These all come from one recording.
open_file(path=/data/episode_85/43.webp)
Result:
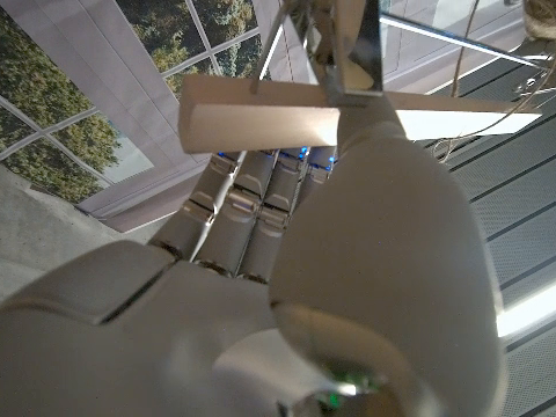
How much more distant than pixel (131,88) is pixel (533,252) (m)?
around 0.621 m
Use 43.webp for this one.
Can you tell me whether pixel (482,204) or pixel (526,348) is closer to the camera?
pixel (526,348)
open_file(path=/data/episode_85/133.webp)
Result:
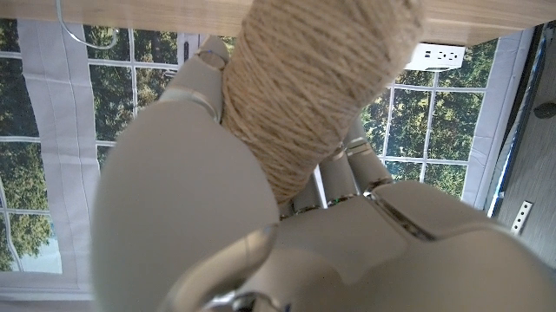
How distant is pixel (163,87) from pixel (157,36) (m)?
around 0.119 m
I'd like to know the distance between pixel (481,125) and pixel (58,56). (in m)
around 1.192 m
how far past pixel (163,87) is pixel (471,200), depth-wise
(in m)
around 0.097 m
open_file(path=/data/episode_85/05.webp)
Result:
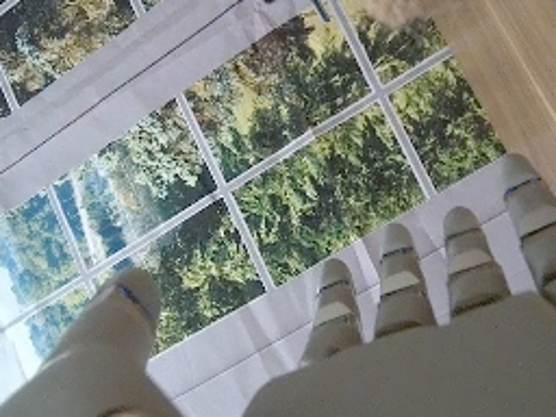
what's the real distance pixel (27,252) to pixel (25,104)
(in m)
around 0.169 m
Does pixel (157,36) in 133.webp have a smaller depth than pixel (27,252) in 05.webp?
yes
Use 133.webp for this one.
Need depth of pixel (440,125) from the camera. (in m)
around 0.590 m
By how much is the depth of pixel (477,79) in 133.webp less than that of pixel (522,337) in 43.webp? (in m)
0.519 m
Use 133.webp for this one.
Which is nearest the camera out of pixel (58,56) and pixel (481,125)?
pixel (58,56)
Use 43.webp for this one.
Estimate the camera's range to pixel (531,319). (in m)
around 1.060 m
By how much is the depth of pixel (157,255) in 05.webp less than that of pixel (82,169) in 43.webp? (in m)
0.105 m
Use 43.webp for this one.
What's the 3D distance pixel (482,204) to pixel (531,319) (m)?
around 0.536 m
